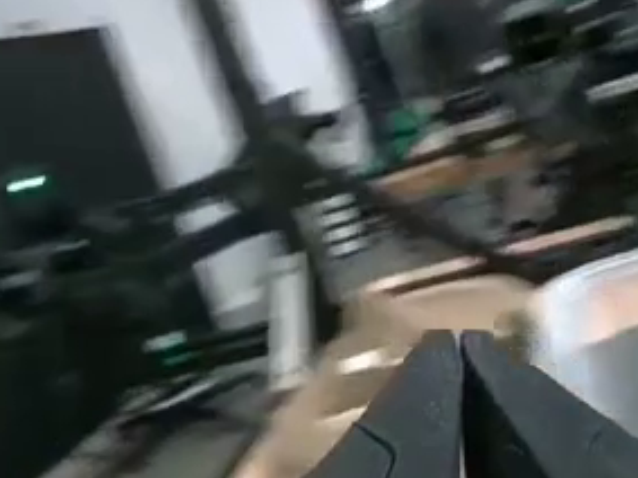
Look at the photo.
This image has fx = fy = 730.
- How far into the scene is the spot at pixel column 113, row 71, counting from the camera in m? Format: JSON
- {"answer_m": 3.42}
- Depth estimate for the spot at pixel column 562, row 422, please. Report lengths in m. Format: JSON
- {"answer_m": 0.07}
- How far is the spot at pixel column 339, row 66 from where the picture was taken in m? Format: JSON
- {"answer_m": 3.46}
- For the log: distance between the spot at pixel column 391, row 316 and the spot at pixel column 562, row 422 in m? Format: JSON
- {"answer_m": 0.62}
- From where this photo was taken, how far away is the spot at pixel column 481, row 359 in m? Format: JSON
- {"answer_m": 0.09}
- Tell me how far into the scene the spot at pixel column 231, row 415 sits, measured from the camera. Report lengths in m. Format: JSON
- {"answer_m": 3.01}
